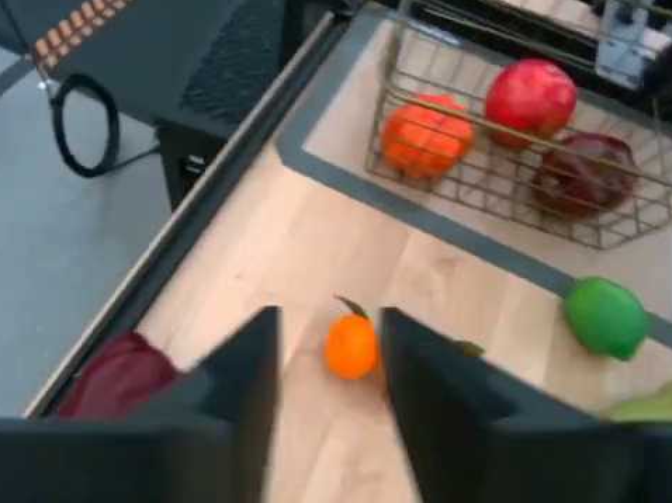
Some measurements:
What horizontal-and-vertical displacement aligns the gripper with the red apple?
0.217 meters right; 0.050 meters up
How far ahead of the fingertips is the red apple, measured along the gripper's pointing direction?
About 0.351 meters
